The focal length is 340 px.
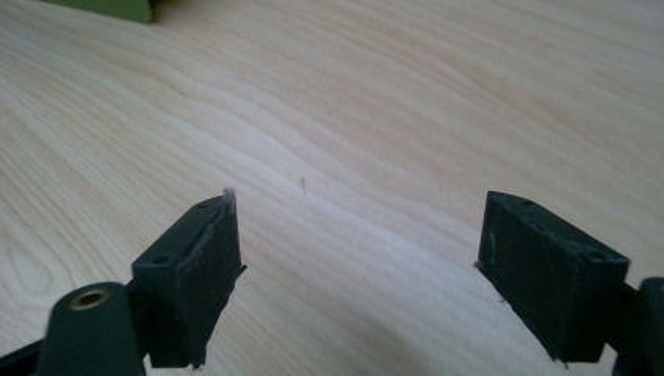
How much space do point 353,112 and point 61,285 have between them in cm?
16.8

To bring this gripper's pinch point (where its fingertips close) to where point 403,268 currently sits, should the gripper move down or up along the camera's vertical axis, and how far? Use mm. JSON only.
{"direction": "down", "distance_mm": 30}

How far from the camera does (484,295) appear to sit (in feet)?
0.493

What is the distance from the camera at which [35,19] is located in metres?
0.244

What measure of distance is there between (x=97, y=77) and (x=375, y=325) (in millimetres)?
222

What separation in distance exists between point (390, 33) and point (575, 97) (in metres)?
0.131

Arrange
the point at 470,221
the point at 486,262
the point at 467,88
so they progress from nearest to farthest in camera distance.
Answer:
the point at 486,262 → the point at 470,221 → the point at 467,88

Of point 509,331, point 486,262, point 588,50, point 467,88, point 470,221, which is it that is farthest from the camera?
point 588,50

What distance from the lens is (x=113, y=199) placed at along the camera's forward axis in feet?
0.552

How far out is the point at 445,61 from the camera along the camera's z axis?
0.770 feet

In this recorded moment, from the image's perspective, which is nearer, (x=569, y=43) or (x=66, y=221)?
(x=66, y=221)

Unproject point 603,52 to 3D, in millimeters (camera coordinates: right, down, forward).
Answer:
(200, -99, 248)

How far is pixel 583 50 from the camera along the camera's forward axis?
0.248 metres

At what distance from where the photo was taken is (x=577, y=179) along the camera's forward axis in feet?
0.609

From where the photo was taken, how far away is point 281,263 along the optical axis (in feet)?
0.506

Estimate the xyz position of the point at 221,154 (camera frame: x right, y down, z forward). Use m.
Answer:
(-0.060, -0.018, 0.185)

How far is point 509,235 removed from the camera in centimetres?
8.3

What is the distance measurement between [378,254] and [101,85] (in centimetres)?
19.8

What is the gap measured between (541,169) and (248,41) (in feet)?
0.673

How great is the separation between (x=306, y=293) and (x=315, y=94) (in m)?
0.123

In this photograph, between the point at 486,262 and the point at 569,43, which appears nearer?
the point at 486,262

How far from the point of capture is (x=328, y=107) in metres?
0.207

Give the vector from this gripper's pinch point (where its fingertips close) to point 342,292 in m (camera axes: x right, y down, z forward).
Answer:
(-0.004, 0.039, 0.036)

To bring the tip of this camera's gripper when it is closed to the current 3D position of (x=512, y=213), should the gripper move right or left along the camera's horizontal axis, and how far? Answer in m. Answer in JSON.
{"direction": "right", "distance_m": 0.035}

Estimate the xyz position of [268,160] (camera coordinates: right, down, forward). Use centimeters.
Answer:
(-3.4, -1.5, 18.4)

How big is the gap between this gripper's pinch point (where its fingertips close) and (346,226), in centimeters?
5.4
